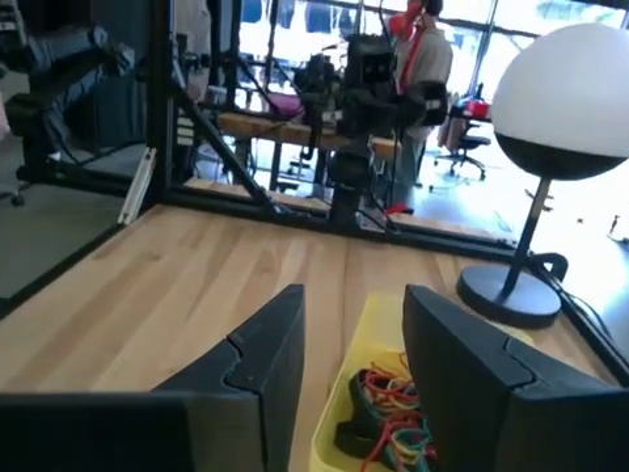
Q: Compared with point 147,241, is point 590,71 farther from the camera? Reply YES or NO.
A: NO.
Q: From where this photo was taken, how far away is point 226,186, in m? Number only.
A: 0.935
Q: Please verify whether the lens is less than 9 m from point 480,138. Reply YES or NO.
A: YES.
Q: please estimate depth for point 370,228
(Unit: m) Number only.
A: 0.814
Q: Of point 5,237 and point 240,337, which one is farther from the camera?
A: point 5,237
